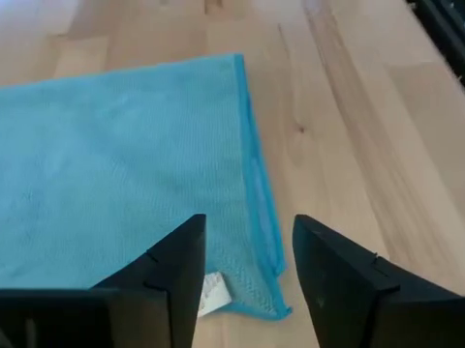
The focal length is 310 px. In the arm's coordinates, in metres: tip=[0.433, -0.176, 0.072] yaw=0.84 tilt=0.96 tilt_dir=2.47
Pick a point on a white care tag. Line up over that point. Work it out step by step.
White care tag: pixel (215, 299)
Where the gripper would land: (252, 289)
Offset right in the picture ≈ -0.020 m
Offset up in the picture ≈ -0.005 m
Picture right, in the arm's axes = (cos(yaw), sin(yaw)) = (cos(0.84), sin(0.84)) = (0.667, 0.745)
Picture up, in the arm's axes = (-sin(yaw), cos(yaw)) = (-0.745, 0.667)
Move = offset right × picture right + offset up × picture up = -0.020 × (0.667, 0.745) + (-0.005) × (-0.745, 0.667) = (-0.010, -0.018) m
Goal = tip + move = (0.433, -0.176) + (-0.010, -0.018) = (0.423, -0.194) m
Distance to move = √((-0.010)² + (-0.018)²) = 0.021 m
Lined up before the move (within 0.02 m)? 0.021 ≥ 0.02, so no
